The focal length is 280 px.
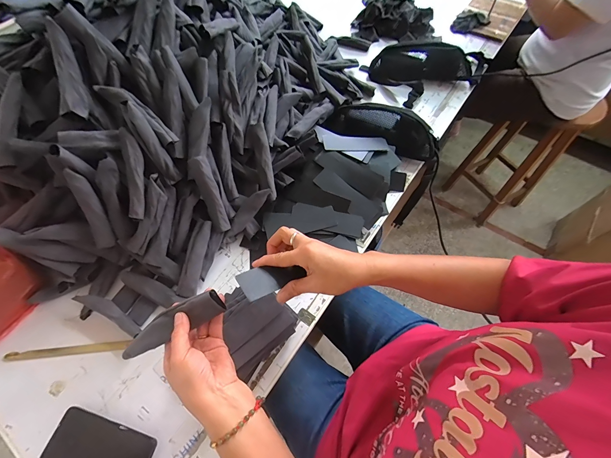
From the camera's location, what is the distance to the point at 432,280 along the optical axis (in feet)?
1.24

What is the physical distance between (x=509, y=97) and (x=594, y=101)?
26.2 cm

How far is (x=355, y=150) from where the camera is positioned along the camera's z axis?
652 millimetres

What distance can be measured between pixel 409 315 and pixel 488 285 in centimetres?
23.3

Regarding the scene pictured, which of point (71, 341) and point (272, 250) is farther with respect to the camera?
point (71, 341)

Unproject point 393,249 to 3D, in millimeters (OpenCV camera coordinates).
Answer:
(458, 107, 1471)

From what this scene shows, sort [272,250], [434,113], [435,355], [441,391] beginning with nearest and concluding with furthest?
1. [441,391]
2. [435,355]
3. [272,250]
4. [434,113]

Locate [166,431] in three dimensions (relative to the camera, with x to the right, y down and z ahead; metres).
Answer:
(-0.224, 0.326, 0.455)

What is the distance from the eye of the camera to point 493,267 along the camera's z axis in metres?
0.38

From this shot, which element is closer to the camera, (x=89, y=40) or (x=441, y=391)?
(x=441, y=391)

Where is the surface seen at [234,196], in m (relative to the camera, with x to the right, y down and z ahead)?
(-0.143, -0.065, 0.572)

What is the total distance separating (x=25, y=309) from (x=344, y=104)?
82.3 centimetres

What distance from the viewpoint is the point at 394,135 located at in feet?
2.29

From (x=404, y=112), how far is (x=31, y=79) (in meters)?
0.72

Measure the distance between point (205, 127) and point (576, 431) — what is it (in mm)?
587

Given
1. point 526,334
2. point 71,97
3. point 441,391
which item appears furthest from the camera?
point 71,97

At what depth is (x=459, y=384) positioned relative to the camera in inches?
10.75

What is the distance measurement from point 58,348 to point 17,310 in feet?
0.37

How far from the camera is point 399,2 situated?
921 mm

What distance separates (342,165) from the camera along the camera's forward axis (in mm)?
631

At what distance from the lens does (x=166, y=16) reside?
50.3 centimetres

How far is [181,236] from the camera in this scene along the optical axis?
0.56 meters

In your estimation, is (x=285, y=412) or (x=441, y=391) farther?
(x=285, y=412)
